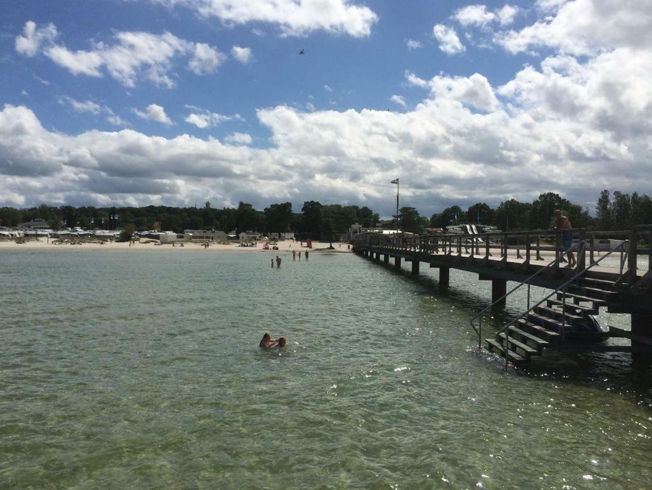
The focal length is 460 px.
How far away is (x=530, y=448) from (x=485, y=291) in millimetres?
23099

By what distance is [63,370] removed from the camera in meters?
11.1

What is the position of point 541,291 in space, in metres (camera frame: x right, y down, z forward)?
(13.14, 2.86, 28.09)

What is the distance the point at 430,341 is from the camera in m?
14.3

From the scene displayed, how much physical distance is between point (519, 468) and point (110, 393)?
777 centimetres

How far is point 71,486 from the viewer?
601 centimetres

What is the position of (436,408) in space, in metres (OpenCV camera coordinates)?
(2.07, 3.07, 8.65)

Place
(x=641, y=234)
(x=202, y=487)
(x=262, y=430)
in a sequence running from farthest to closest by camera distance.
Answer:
(x=641, y=234), (x=262, y=430), (x=202, y=487)

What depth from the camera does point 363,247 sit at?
7325 centimetres

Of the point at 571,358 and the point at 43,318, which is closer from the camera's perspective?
the point at 571,358

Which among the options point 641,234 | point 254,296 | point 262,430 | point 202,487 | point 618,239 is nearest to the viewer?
point 202,487

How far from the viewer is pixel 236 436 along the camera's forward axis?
294 inches

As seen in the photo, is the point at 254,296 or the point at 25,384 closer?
the point at 25,384

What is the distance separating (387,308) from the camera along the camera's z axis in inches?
834

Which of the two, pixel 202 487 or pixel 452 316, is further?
pixel 452 316

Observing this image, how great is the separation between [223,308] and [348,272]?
23.5m

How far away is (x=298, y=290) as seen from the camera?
29.5 m

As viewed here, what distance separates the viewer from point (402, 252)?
40.0m

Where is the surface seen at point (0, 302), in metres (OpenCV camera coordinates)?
(-16.17, 2.85, 22.88)

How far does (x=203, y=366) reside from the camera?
11447mm

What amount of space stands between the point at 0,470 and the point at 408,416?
6311mm

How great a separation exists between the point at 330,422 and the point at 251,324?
978 cm

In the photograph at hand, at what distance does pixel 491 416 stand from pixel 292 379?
4329 mm
